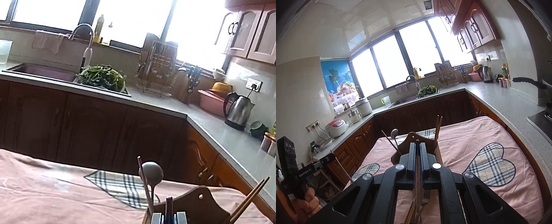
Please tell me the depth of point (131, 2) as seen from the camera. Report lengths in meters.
Depth: 1.95 m.
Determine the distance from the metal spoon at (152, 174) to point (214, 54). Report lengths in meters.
Looks like 2.03 m.
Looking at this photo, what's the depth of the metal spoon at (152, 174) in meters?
It's about 0.33 m away.
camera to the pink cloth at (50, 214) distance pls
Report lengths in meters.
Close to 0.43 m.
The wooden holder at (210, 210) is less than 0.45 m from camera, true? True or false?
True.
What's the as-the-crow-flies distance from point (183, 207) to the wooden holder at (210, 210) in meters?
Around 0.05 m, point to point.
